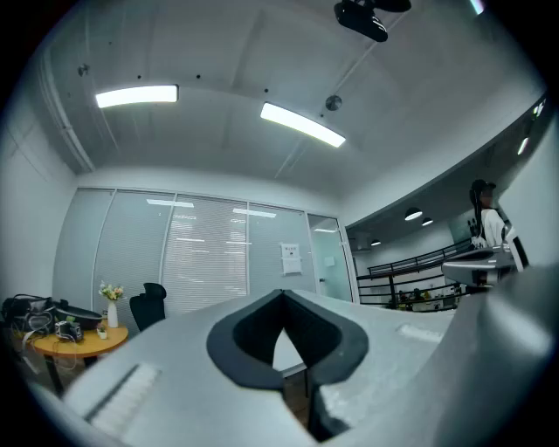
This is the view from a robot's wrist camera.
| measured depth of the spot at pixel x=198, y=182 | 1.8 m |
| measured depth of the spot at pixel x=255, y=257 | 1.8 m |
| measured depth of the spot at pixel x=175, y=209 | 1.5 m |
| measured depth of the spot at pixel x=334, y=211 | 2.9 m |
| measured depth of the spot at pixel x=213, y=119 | 1.7 m |
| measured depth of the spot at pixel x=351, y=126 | 2.0 m |
